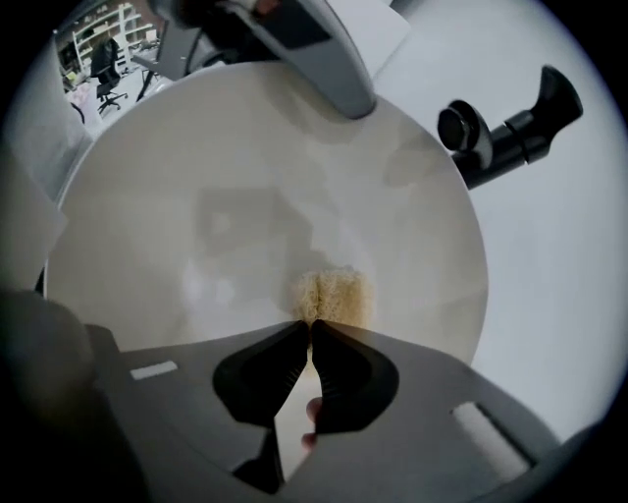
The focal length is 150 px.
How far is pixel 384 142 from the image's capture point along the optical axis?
90 millimetres

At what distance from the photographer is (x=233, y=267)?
0.11 m

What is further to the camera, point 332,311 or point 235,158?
point 332,311

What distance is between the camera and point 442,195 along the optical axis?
0.299ft

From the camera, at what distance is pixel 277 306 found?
0.386ft

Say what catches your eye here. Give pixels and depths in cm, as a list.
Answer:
- yellow sponge (332, 296): 11.7 cm

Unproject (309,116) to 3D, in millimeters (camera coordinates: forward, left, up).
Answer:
(84, 2, 94)

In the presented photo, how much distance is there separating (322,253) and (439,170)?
0.374ft

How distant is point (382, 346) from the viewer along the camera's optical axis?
0.06 m

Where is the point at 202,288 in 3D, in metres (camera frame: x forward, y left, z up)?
(0.108, 0.094, -0.033)

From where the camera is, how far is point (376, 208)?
4.38 inches

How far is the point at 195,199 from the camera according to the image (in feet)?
0.31

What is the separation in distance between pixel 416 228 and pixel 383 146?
0.232ft

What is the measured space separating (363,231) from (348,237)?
0.01 metres

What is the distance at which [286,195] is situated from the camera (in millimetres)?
106

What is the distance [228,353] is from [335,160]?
0.14 meters
